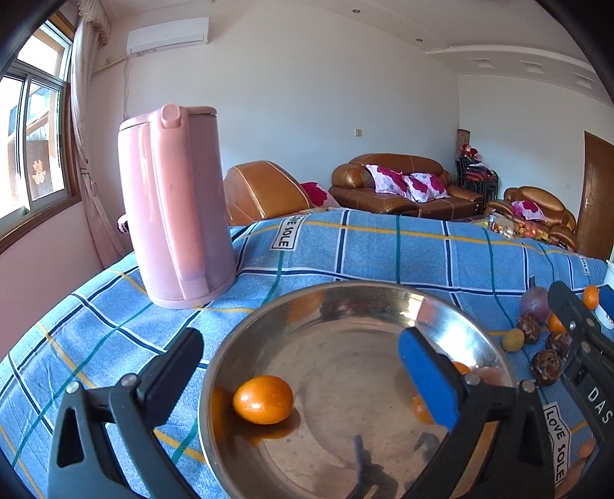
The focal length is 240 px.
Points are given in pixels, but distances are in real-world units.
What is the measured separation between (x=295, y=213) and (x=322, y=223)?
32.45 inches

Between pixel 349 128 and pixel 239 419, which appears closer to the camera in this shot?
pixel 239 419

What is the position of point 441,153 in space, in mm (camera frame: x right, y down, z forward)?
(2364, -1829, 3121)

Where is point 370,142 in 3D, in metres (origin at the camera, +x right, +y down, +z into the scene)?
(0.885, -1.512, 2.582)

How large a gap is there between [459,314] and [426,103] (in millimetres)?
3997

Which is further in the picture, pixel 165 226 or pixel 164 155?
pixel 165 226

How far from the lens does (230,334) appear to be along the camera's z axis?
17.4cm

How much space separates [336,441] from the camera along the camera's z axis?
12.5cm

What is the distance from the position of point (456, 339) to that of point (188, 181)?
0.27m

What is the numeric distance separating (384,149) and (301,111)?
4.049 ft

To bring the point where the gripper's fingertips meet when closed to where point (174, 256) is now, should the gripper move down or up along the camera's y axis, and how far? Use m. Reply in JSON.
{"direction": "up", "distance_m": 0.040}

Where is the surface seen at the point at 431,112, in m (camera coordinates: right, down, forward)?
(2.096, -2.403, 2.750)

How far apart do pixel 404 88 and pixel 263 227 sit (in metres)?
3.54

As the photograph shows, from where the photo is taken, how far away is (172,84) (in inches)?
58.04

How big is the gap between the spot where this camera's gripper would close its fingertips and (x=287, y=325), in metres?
0.08

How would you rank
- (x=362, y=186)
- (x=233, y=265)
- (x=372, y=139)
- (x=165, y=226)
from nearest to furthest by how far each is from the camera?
(x=165, y=226) < (x=233, y=265) < (x=362, y=186) < (x=372, y=139)

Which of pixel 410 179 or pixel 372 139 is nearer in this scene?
pixel 410 179

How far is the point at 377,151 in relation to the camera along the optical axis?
267.1 cm

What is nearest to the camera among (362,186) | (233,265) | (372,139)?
(233,265)

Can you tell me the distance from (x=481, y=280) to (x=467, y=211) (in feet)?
9.77

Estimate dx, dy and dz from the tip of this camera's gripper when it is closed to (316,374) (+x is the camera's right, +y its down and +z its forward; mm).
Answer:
(14, 58, 49)

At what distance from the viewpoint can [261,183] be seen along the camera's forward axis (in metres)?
1.18

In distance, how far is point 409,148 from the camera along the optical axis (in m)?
2.84

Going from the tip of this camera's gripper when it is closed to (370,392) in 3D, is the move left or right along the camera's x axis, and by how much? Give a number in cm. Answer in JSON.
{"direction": "right", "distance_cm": 5.6}

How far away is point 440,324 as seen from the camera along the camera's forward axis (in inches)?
7.55

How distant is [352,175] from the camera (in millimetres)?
2325

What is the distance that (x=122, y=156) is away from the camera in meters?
0.17
